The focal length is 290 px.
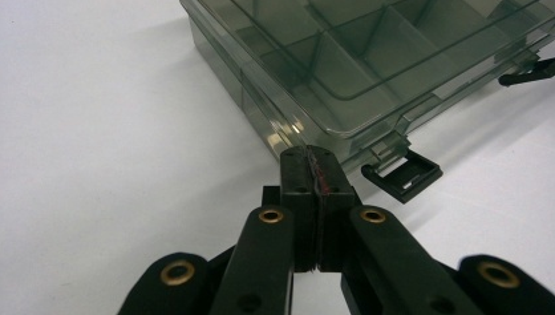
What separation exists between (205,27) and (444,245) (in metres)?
0.17

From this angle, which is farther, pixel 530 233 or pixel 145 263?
pixel 530 233

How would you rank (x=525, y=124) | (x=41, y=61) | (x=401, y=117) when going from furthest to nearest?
(x=525, y=124)
(x=41, y=61)
(x=401, y=117)

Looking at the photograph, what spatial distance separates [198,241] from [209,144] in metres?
0.05

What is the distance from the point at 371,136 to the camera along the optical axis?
114mm

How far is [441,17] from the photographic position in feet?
0.62

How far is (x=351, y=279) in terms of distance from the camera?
0.07 metres

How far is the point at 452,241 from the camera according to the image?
0.15 m

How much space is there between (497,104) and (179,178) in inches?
8.47

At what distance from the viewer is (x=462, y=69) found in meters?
0.12

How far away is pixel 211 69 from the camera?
18.1 cm

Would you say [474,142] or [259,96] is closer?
[259,96]

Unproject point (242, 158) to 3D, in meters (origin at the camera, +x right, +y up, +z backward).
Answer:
(-0.019, -0.001, -0.157)

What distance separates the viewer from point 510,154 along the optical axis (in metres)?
0.18

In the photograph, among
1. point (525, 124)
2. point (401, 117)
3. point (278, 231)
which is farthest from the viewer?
point (525, 124)

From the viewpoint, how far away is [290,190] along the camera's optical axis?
78 millimetres

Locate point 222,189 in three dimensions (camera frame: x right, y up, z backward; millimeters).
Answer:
(-28, -16, -147)

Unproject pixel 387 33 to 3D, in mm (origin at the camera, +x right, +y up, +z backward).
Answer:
(65, 74, -171)

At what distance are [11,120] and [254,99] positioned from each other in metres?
0.13

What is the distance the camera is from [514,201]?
16.6cm

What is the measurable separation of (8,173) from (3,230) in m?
0.03

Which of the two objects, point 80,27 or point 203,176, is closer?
point 203,176

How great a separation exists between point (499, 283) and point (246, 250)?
0.161 feet
